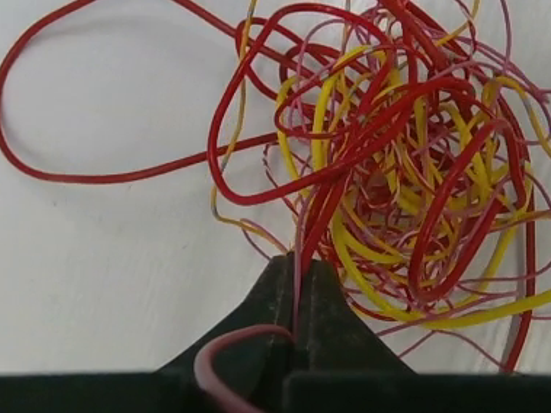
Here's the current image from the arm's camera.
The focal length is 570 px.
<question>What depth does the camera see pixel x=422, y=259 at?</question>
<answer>17.3 cm</answer>
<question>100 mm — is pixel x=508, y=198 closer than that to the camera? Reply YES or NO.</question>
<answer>NO</answer>
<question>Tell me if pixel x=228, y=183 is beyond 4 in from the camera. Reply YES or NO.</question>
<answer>YES</answer>
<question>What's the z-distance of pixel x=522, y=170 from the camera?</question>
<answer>18.7 cm</answer>
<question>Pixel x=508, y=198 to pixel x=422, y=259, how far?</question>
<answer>4.4 cm</answer>
